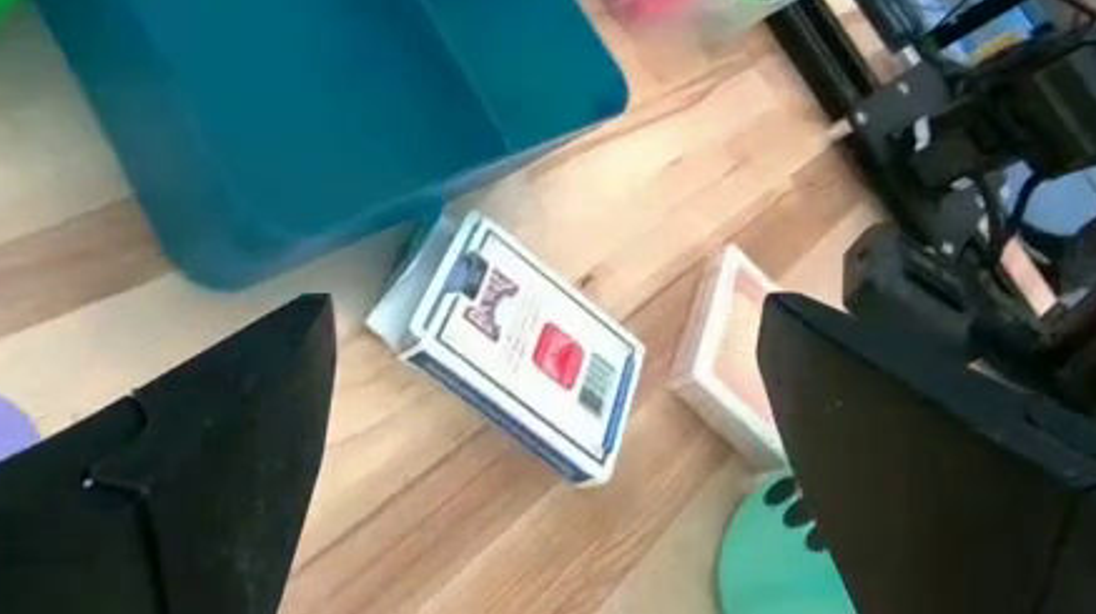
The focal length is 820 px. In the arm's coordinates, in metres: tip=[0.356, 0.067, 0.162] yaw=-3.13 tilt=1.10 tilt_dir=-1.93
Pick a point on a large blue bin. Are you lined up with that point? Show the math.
Large blue bin: pixel (334, 46)
Where the gripper would land if lowered straight down: (165, 557)
Gap right in the picture ≈ 0.022 m
Gap up in the picture ≈ 0.204 m
Picture right, in the arm's axes = (cos(yaw), sin(yaw)) = (cos(-3.13), sin(-3.13)) = (-1.000, -0.012)
Picture up, in the arm's axes = (-sin(yaw), cos(yaw)) = (0.012, -1.000)
Move = gap right * picture right + gap up * picture up = 0.022 * (-1.000, -0.012) + 0.204 * (0.012, -1.000) = (-0.020, -0.204) m
New position = tip + move = (0.356, 0.067) + (-0.020, -0.204) = (0.336, -0.137) m
Length of the move = sqrt((-0.020)^2 + (-0.204)^2) = 0.205 m
Lined up (within 0.02 m)? 0.205 >= 0.02, so no
